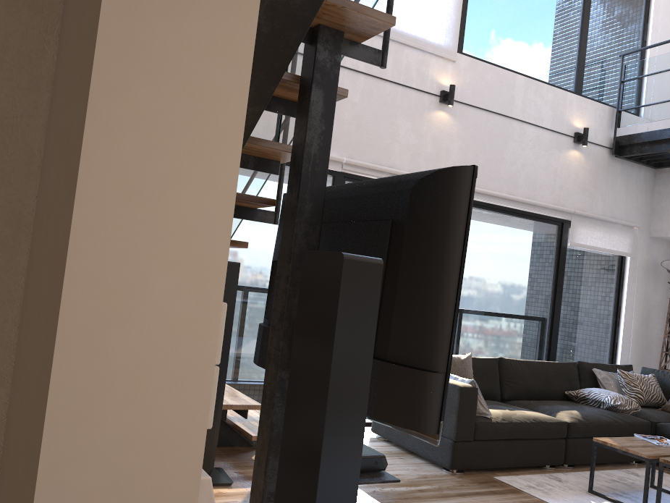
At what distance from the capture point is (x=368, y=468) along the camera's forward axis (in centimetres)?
210

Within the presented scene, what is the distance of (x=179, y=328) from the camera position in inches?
20.7

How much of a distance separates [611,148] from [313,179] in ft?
18.0

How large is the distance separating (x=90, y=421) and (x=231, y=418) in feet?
12.8

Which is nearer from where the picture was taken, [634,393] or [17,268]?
[17,268]

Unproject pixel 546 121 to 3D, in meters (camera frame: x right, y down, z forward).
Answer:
(2.05, -1.26, 6.24)

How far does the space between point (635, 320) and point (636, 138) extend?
195cm

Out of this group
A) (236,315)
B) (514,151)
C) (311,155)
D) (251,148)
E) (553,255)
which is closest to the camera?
(311,155)

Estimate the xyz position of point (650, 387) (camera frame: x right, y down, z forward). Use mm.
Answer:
(2789, 1204, 5693)

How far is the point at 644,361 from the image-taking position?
7.01 meters

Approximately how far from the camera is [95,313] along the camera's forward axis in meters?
0.49

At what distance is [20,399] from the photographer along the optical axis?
0.68 metres

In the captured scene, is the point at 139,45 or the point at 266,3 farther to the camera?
the point at 266,3

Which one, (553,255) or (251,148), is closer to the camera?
(251,148)

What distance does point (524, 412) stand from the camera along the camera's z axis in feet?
15.4

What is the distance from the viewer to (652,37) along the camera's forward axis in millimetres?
6997

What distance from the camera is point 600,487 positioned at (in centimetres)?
428

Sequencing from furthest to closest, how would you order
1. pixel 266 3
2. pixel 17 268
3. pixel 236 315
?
1. pixel 236 315
2. pixel 266 3
3. pixel 17 268

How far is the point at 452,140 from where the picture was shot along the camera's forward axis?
18.6ft

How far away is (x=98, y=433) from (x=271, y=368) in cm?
165

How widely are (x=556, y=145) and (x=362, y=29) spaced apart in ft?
15.3

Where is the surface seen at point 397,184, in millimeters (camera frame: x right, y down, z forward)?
(187, -201, 1918)

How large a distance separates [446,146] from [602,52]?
2.39 meters
